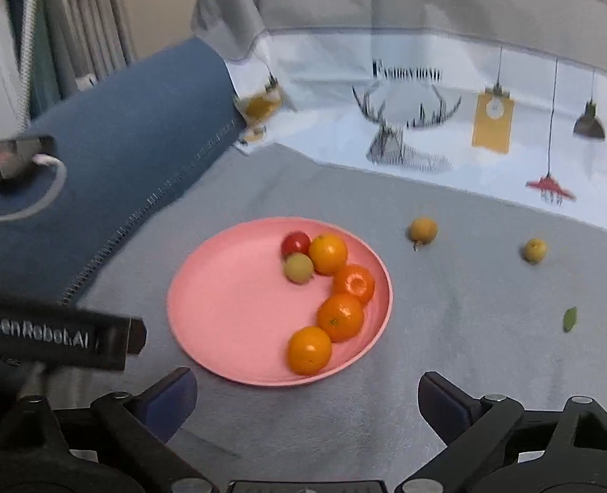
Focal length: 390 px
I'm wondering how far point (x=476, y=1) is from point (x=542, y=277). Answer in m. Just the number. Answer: 0.437
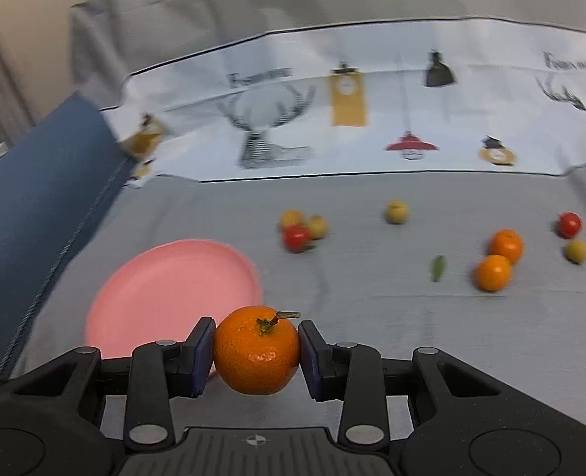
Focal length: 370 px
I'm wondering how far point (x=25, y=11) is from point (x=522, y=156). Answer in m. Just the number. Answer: 1.212
